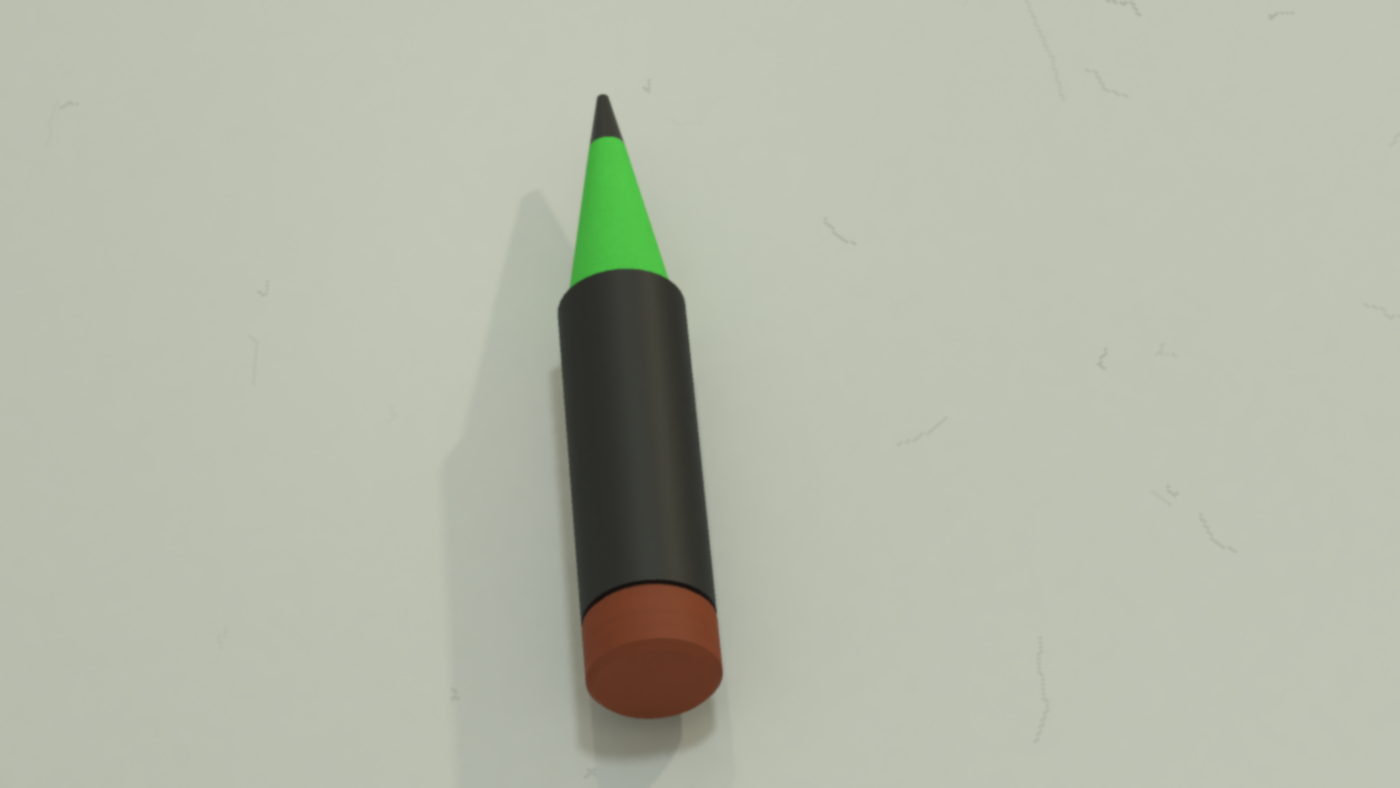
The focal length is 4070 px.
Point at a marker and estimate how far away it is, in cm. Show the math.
Location: (634, 455)
Edge pixels: (565, 411), (695, 401)
Apparent span = sqrt((695 - 565)^2 + (411 - 401)^2) = 130 px
True span ≈ 1.7 cm
Distance from the camera = focal length * true span / apparent span = 4070 * 1.7 / 130 = 53.2 cm
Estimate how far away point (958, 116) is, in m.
0.584
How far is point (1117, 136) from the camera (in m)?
0.581
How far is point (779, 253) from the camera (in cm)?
57.0
